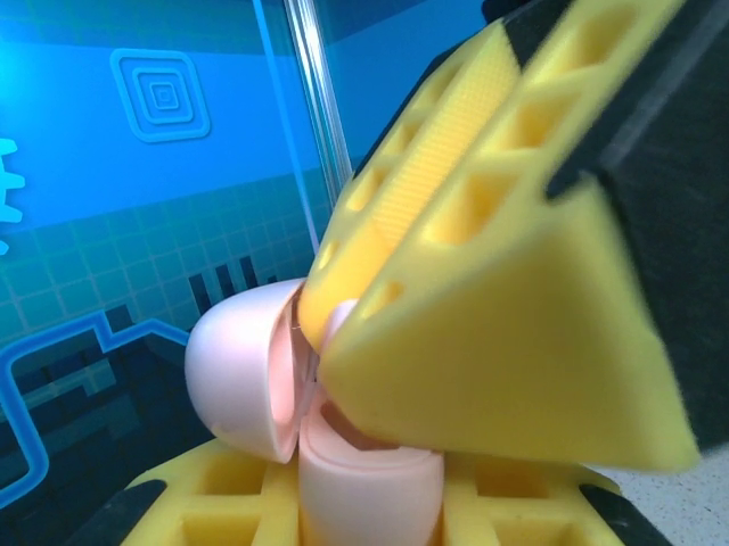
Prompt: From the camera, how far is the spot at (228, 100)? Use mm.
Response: 657

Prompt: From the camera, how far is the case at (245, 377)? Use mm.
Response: 54

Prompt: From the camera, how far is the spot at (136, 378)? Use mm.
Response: 547

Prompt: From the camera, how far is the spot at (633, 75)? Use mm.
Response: 38

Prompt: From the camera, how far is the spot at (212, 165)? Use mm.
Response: 635

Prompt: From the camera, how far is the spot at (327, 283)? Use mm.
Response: 69

